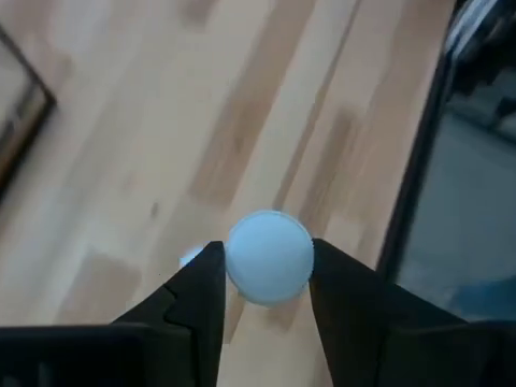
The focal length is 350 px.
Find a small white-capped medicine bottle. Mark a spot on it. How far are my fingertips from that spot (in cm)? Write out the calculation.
Where the fingertips would meet: at (264, 257), depth ≈ 11.0 cm
Small white-capped medicine bottle: at (270, 256), depth ≈ 10.1 cm
Forward = object depth − fingertip depth = 10.1 − 11.0 = -0.9 cm
Right of the fingertips ≈ 0.1 cm
Down from the fingertips ≈ -0.2 cm
Distance = √(forward² + right² + down²) = √((-0.9)² + 0.1² + (-0.2)²) = 0.9 cm
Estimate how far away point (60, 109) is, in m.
0.30
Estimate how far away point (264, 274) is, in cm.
10.0
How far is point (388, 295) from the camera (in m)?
0.07
